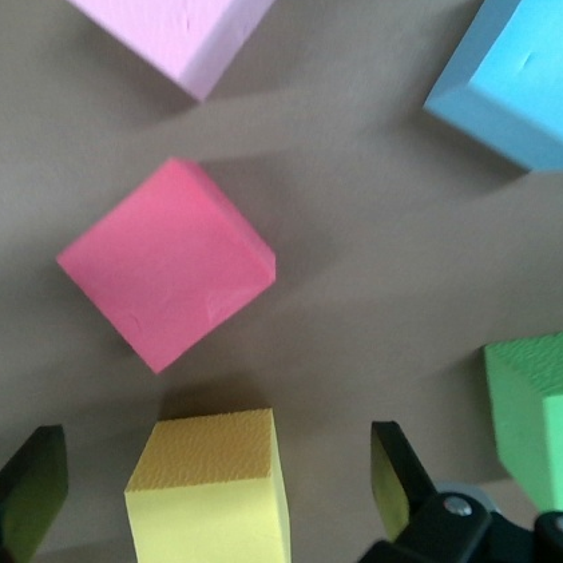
Operator: Tool tip moves 21 mm along its heading. Still short of the small matte yellow foam cube near (203,492) afterwards? Return JSON.
Robot: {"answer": true}
Operator: Check whether the end effector's approach axis comes within 20 mm of the small matte yellow foam cube near (203,492). Return JSON.
Robot: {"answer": false}
